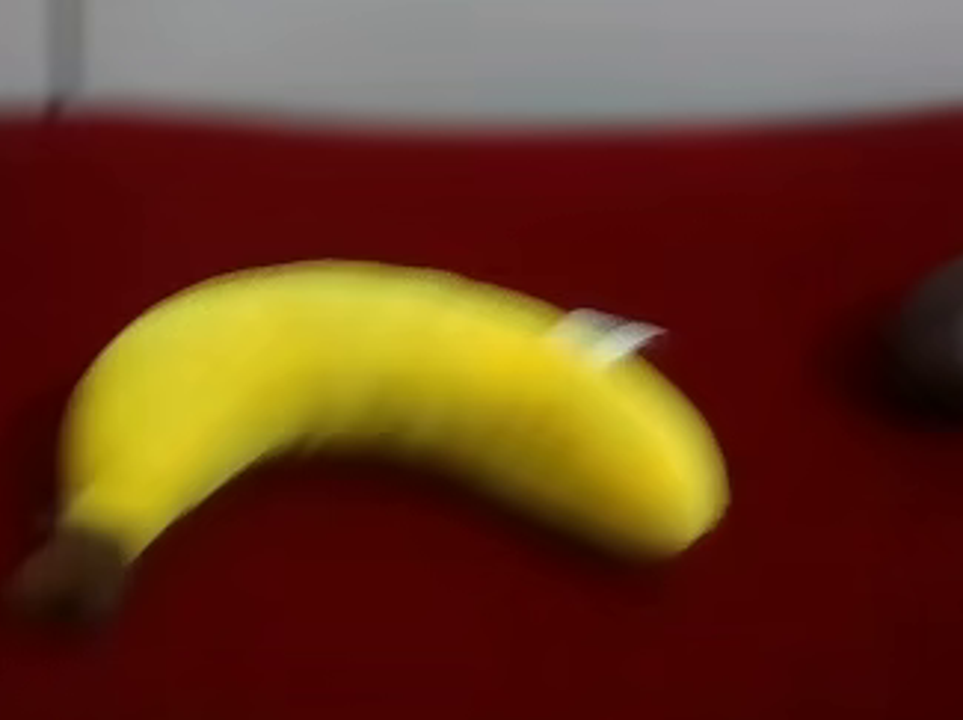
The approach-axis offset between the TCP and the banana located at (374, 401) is 0.316 m.
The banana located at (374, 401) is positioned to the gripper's right.
